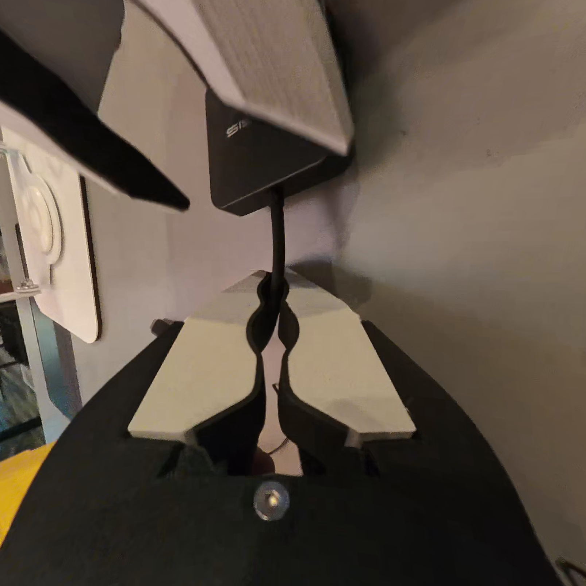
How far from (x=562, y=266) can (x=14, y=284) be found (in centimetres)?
55.8

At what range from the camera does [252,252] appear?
151mm

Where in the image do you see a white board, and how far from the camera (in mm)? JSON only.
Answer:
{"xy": [68, 249], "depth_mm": 259}

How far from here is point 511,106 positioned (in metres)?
0.09

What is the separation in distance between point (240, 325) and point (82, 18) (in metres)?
0.10

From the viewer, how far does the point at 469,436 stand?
0.07 meters

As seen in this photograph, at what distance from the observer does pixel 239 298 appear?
0.10 metres

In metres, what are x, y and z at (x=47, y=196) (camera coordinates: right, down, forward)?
(-0.224, -0.086, 0.252)

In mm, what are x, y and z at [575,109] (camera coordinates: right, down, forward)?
(74, -48, 84)

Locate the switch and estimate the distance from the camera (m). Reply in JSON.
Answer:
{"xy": [257, 158], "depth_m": 0.109}

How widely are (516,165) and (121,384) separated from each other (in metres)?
0.13

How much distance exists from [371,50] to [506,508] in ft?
0.43

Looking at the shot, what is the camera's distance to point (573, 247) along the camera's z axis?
89 millimetres

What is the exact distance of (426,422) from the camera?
0.07 meters

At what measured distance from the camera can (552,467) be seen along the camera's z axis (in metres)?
0.10

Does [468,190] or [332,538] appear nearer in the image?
[332,538]

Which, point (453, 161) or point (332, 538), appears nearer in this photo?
point (332, 538)

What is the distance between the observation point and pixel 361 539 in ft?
0.15

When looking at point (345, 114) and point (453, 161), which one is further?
point (453, 161)
